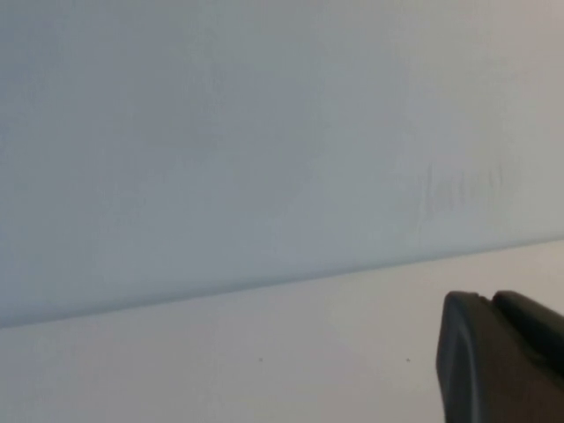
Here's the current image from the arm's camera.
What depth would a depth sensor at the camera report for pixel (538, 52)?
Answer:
It's 669 mm away.
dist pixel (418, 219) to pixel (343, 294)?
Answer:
About 147 mm.
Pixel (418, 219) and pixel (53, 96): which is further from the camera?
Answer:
Pixel (418, 219), by depth.
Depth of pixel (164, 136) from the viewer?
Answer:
It's roughly 625 mm from the lens.
